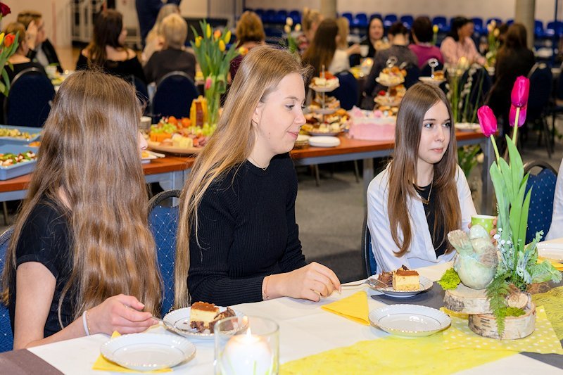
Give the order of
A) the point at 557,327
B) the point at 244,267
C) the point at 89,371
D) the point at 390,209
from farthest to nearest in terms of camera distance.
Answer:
1. the point at 390,209
2. the point at 244,267
3. the point at 557,327
4. the point at 89,371

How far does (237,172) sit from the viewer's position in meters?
2.04

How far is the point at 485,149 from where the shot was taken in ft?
14.5

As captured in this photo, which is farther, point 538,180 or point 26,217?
point 538,180

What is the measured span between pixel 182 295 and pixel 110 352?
654 mm

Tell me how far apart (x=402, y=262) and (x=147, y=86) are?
384 centimetres

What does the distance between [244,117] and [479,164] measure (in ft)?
16.6

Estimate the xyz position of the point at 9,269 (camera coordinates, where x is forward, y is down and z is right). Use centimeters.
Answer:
(171, 18, -61)

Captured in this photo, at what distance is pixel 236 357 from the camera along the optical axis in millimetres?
1031

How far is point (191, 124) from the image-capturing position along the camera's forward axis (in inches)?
155

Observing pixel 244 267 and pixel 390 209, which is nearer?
pixel 244 267

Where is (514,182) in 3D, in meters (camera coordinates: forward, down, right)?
(1.60, -0.01, 0.49)

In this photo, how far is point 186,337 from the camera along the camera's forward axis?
1.50 meters

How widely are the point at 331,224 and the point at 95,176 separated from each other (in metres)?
3.40

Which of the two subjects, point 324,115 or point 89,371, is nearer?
point 89,371

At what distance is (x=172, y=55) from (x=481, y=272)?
15.5 ft

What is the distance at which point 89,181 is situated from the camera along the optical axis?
169 centimetres

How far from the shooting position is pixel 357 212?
5.33m

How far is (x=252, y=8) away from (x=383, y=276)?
673 inches

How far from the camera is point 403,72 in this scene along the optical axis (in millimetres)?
4785

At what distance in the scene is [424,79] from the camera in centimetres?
555

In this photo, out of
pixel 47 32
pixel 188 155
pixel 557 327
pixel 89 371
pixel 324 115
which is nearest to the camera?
pixel 89 371

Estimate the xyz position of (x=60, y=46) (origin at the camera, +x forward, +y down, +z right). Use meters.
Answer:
(16.39, -3.02, -4.73)
